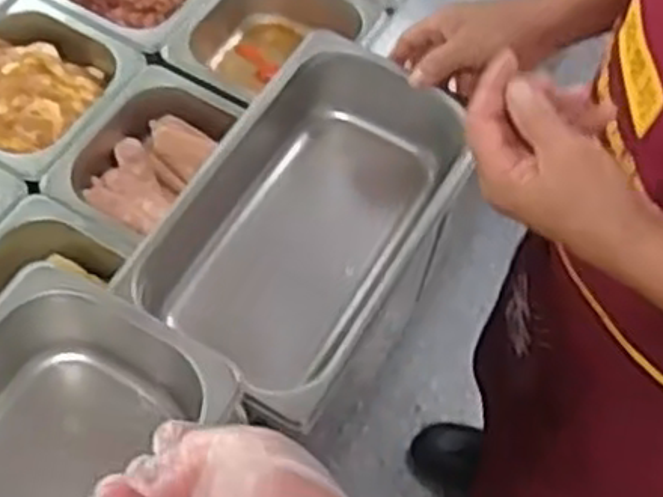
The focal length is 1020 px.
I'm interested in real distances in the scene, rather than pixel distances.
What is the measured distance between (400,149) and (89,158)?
281 mm

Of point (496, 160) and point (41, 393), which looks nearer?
point (496, 160)

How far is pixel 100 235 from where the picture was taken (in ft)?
2.808

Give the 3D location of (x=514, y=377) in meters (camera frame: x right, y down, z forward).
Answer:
(0.166, 0.117, 0.954)

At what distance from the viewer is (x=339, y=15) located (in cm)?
100.4

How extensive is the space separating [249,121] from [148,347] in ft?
0.800

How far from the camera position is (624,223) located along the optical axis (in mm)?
550

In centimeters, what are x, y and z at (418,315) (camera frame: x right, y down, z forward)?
(14.4, 11.3, 174.6)

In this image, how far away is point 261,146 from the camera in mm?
851

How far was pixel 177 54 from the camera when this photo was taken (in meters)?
0.956

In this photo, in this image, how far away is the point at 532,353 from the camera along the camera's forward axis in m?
0.888

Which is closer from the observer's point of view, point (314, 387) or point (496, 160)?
point (496, 160)

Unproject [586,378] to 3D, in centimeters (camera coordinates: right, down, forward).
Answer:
(20.0, 10.2, 82.6)

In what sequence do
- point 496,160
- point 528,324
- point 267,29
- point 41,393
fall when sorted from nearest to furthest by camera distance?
point 496,160 → point 41,393 → point 528,324 → point 267,29

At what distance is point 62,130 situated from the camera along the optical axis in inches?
36.30

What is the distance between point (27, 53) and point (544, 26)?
1.555ft

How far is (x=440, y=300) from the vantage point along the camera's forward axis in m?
1.725

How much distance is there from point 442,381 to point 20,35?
0.941m

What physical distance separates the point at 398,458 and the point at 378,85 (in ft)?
2.784

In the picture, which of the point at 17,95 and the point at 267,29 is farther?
the point at 267,29

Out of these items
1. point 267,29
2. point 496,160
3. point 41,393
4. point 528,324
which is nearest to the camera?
point 496,160

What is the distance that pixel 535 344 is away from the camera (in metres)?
0.879

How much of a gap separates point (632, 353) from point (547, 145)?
0.263 metres
